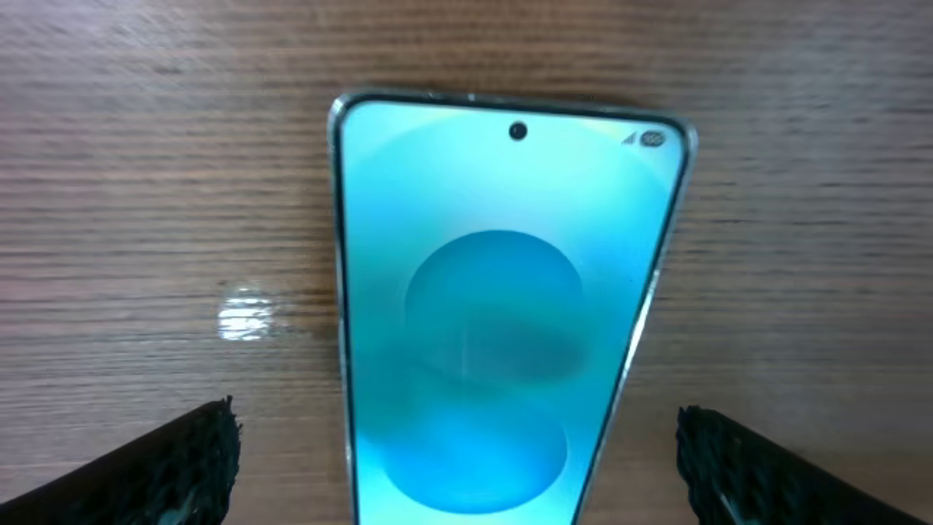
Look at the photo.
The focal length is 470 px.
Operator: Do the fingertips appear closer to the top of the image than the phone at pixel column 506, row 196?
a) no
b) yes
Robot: a
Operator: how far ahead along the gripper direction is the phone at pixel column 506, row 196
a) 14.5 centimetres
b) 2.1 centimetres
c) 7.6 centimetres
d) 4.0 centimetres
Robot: b
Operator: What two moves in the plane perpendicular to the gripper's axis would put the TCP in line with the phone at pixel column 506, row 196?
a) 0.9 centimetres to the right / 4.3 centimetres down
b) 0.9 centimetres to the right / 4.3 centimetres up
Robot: b
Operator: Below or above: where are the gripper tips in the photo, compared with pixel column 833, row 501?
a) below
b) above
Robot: b
